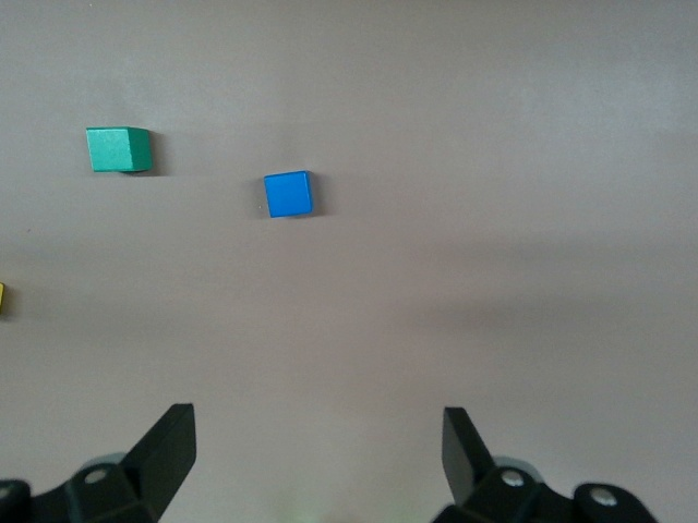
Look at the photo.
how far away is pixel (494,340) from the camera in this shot It's about 59.8 cm away.
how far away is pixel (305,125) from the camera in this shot It's about 52.5 cm away.
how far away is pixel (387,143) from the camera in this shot It's about 53.2 cm away.
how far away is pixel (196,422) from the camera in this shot It's about 62.5 cm away.
